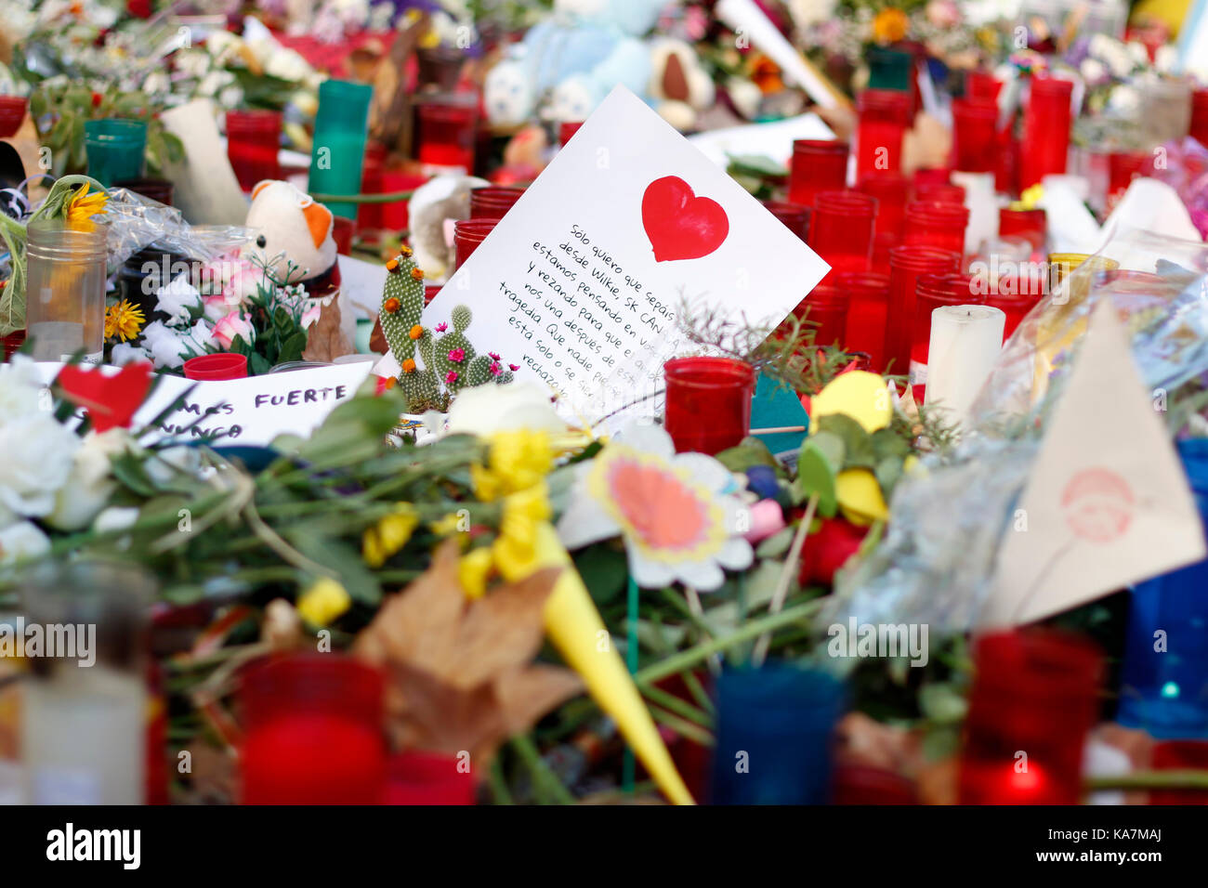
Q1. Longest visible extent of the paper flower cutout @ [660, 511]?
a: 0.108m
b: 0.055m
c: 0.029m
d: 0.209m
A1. a

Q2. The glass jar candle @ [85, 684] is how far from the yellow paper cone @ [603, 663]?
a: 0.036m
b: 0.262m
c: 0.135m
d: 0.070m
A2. b

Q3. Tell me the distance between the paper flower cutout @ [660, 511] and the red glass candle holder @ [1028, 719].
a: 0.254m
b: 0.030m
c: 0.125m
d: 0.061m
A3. a

